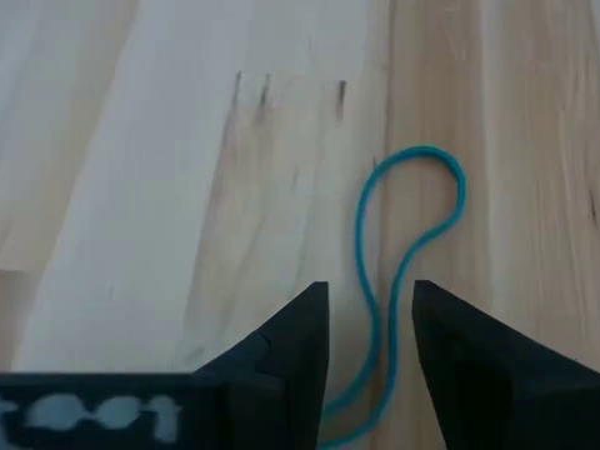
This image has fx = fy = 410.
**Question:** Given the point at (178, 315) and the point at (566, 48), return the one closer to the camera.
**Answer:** point at (178, 315)

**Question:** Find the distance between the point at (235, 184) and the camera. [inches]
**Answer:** 5.1

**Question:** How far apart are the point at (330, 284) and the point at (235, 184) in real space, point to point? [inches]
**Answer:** 1.7

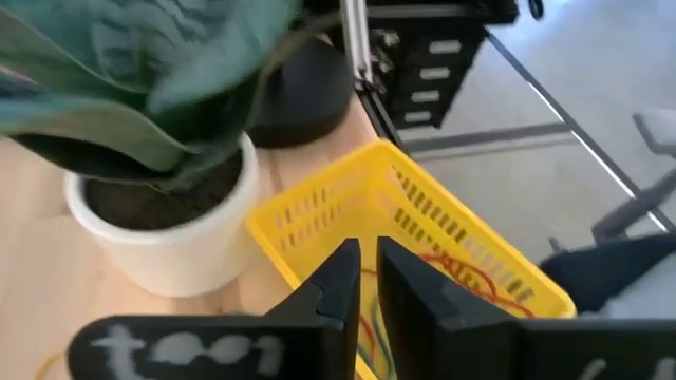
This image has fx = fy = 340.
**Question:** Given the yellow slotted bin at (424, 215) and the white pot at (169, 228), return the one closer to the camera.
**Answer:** white pot

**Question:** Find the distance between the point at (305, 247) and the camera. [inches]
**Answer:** 9.3

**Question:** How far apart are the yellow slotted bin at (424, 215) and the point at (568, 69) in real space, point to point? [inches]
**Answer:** 92.7

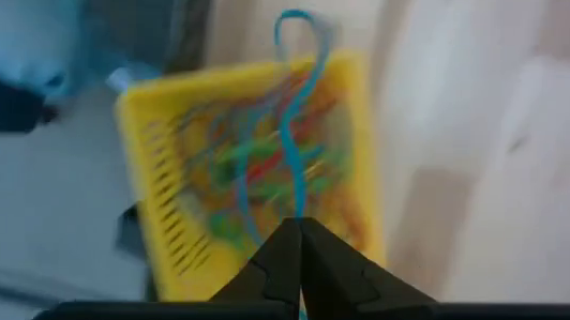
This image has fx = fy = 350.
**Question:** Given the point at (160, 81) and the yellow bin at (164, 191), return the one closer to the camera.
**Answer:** point at (160, 81)

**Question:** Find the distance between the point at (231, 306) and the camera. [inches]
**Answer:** 1.4

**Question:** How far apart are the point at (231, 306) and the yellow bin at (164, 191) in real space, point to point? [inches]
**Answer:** 6.6

